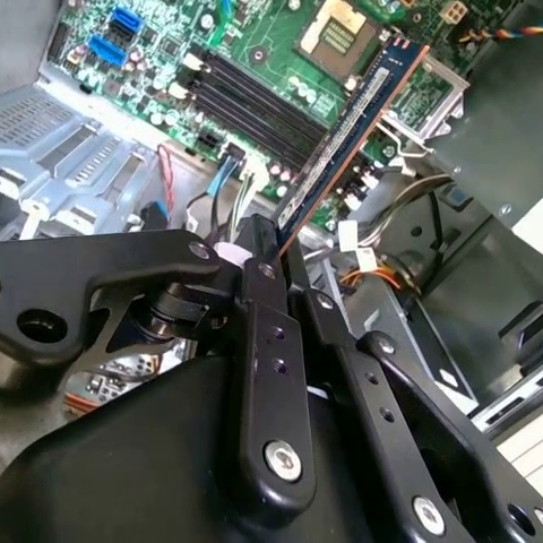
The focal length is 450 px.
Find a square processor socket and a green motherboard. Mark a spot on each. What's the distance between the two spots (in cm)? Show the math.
Square processor socket: at (337, 39), depth ≈ 29.4 cm
Green motherboard: at (307, 50), depth ≈ 29.6 cm
Gap across the image ≈ 2.1 cm
Depth gap = 29.6 − 29.4 = 0.2 cm
Distance = √(gap across the image² + depth gap²) = √(2.1² + 0.2²) = 2.1 cm
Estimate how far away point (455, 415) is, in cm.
9.9
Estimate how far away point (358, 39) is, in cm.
29.3
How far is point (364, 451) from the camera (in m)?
0.076
